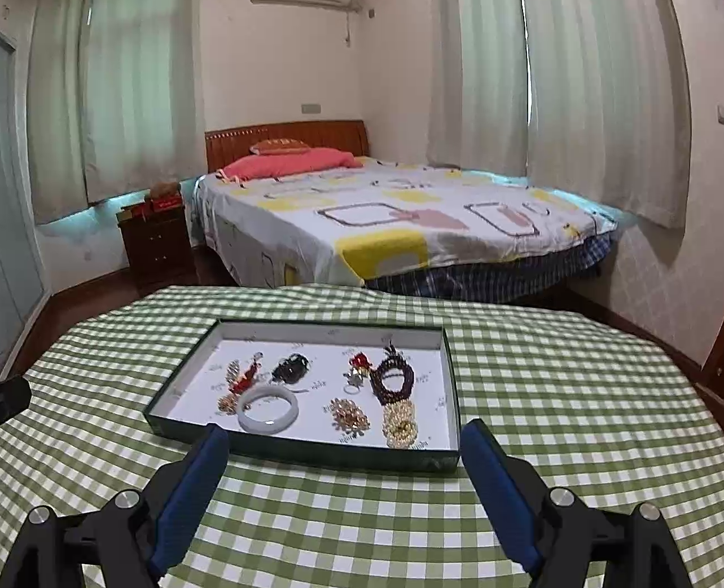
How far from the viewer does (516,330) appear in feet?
1.667

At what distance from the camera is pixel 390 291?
756 mm

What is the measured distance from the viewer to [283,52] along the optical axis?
89.46 inches

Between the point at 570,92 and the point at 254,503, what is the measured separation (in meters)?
1.909

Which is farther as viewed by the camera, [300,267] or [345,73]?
[345,73]

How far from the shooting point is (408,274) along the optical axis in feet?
2.502

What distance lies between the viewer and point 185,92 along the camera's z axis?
6.246 ft

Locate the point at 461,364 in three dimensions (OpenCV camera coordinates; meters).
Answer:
(0.133, 0.091, 0.438)

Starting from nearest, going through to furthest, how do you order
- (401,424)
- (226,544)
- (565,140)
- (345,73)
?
(226,544) < (401,424) < (565,140) < (345,73)

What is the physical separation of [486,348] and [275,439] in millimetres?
323

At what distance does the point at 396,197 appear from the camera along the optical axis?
3.862ft

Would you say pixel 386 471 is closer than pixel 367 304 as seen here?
Yes

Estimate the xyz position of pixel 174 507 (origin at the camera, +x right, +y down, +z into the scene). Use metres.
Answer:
(-0.047, 0.052, 0.065)

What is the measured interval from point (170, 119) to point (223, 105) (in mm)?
432

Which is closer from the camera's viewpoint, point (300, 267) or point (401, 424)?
point (401, 424)

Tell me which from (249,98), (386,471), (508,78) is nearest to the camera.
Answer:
(386,471)

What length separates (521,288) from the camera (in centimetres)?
105.9

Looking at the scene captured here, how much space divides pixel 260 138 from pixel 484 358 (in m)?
2.534

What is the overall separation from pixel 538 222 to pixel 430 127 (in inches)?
52.92

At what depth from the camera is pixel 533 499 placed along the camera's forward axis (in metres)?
0.070

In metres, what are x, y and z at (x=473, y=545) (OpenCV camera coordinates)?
(0.095, 0.199, 0.215)

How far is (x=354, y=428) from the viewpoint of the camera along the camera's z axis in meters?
0.334

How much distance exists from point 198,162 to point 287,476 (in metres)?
2.440
